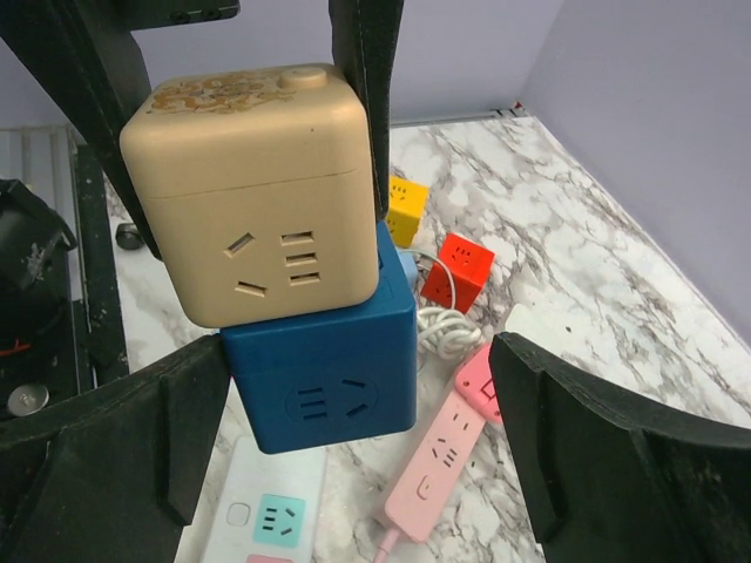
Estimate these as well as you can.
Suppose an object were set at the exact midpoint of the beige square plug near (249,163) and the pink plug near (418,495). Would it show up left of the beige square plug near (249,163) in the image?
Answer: No.
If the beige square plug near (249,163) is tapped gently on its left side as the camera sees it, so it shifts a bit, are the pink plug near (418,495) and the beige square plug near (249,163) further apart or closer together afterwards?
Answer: Closer together.
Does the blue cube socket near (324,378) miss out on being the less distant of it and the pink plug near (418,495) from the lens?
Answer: No.
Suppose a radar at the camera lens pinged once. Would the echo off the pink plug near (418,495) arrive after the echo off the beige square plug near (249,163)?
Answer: Yes.
